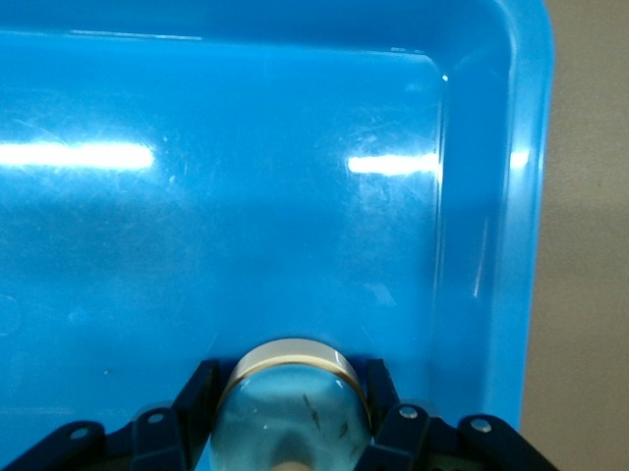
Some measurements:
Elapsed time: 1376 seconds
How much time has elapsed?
1376 seconds
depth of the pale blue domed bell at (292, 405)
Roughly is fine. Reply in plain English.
It's 13 centimeters away.
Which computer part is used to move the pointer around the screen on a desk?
A mouse
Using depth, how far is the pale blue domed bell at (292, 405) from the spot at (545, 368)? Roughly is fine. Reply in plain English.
Looks like 11 centimeters.
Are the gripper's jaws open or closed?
Open, with jaws apart
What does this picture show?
It shows a shiny blue tray seen from above, with a pale blue, rounded object with a light rim between two black gripper jaws.
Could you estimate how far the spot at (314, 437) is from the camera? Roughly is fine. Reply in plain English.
Somewhere near 12 centimeters.
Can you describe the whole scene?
A glossy blue plastic tray with raised edges fills most of the view, with bright light reflecting off it. At the bottom, black gripper jaws sit on either side of a round, pale blue object with a cream-coloured rim. A plain brownish surface is visible to the right of the tray.
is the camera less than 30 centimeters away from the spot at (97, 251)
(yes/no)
Yes
